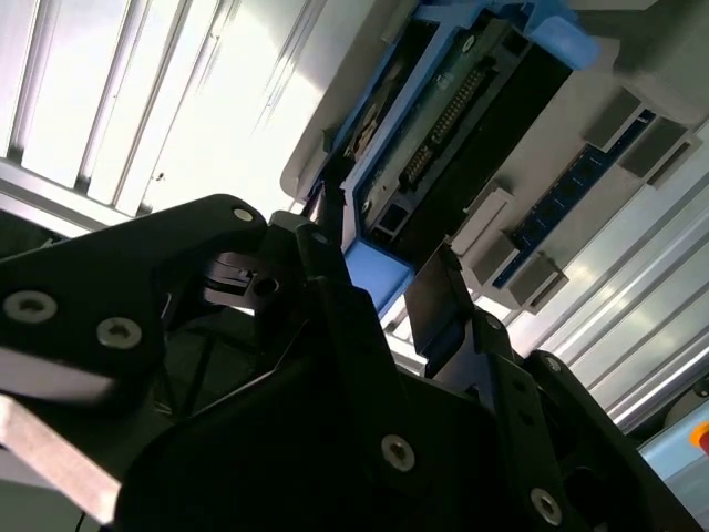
Camera-to-spot at (111, 372) range? Give it in cm.
6.0 cm
How far is the spot at (74, 113) from where the picture was taken? Give it in cm.
25.6 cm
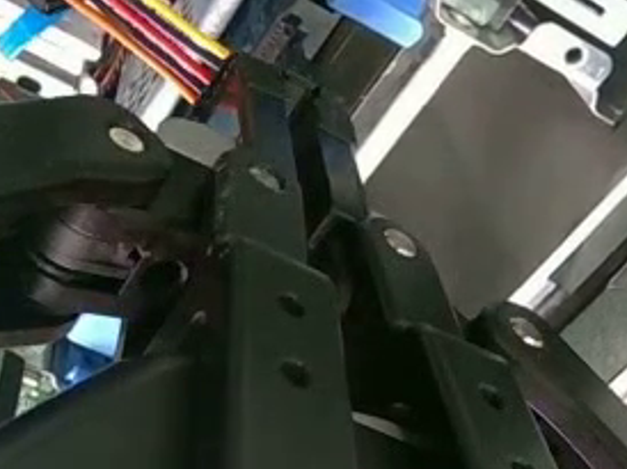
Camera-to-spot at (181, 26) range? Give it in cm.
15.4 cm
How far is the spot at (303, 90) from where the picture was taken? Give it in cm.
15.6 cm
